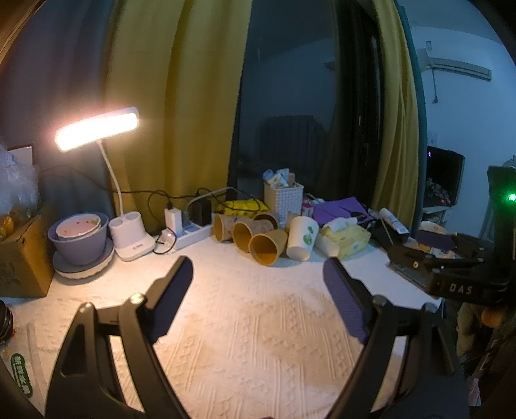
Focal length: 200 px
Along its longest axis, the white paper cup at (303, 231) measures 10.2 centimetres.
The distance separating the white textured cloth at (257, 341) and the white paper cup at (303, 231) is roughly 25.3 centimetres.
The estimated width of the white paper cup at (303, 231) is 5.9 centimetres.
